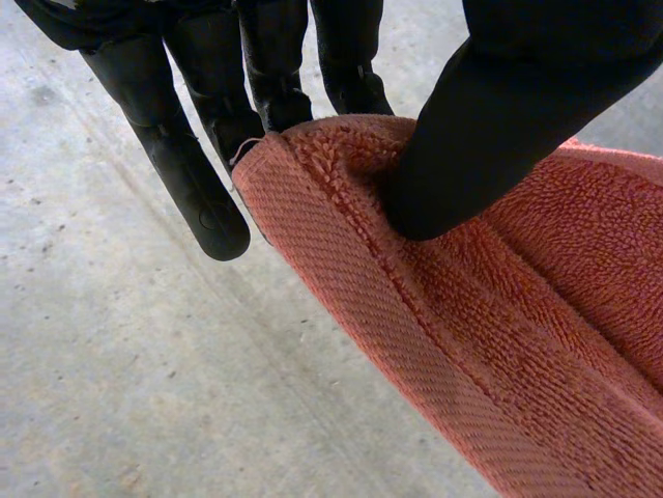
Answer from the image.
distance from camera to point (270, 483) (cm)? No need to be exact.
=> 58 centimeters
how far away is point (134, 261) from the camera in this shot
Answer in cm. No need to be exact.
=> 66 centimeters
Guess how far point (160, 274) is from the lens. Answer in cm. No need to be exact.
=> 66 centimeters
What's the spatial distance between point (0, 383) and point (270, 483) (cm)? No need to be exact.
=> 40 centimeters
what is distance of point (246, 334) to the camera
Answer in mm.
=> 660 millimeters
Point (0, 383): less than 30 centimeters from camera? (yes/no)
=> no
